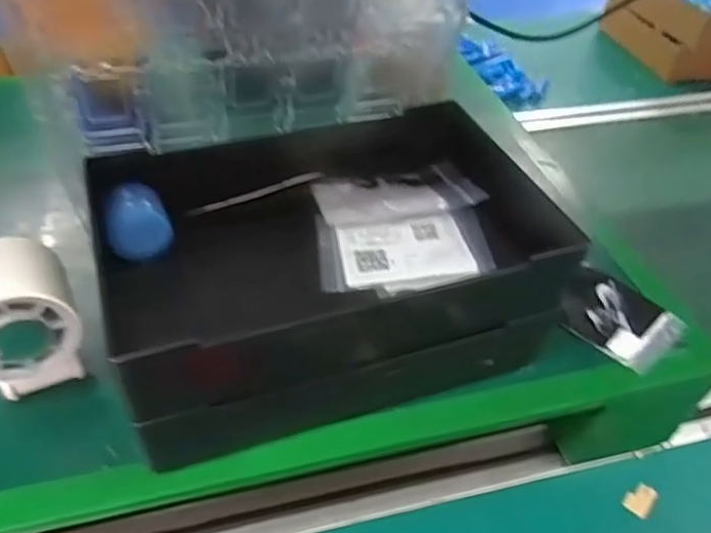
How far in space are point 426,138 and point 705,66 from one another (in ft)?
2.287

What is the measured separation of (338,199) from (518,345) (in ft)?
0.497

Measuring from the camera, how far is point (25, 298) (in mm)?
306

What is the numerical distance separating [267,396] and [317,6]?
95.8 centimetres

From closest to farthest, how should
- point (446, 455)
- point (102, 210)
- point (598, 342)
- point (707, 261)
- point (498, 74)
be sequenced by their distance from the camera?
point (102, 210) → point (598, 342) → point (446, 455) → point (498, 74) → point (707, 261)

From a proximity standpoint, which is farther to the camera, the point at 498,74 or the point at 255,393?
the point at 498,74

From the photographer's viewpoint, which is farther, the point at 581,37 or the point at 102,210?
the point at 581,37

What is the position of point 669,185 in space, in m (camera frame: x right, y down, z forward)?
(0.509, -0.132, 1.018)

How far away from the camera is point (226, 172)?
0.439 meters

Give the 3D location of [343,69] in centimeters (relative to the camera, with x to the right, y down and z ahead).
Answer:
(-0.8, -12.5, 38.6)

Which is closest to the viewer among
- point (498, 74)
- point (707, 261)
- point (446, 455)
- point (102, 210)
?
point (102, 210)

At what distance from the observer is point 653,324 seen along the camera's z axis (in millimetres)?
442

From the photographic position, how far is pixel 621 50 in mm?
1005

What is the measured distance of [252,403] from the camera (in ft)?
1.180

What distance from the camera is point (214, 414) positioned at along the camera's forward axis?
0.348 meters

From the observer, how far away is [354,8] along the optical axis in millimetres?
1142

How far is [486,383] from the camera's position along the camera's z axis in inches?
16.64

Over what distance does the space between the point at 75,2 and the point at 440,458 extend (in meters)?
1.025

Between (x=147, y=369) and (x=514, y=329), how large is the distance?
0.213 metres

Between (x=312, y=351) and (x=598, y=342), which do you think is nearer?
(x=312, y=351)

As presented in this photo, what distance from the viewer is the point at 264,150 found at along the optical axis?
0.445 metres

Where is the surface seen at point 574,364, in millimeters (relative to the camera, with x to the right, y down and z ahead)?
(146, 66, 416)

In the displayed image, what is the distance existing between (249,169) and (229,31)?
2.737 feet
